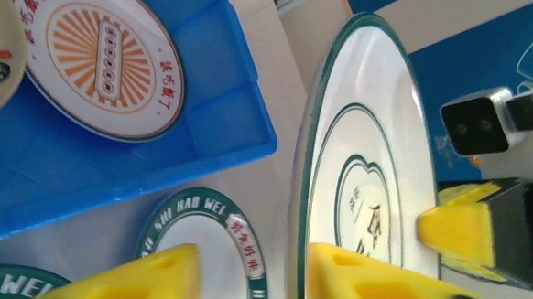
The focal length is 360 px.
To tow the orange-patterned plate seen at [100, 50] further from the centre of the photo, which side of it should the rope be tied to, right or left? Answer in JSON.
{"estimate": "left"}

Suppose someone pokes the orange-patterned plate seen at [100, 50] so it slides right in the picture; does it go away from the centre or toward the centre of the frame? Answer in JSON.
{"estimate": "toward the centre"}

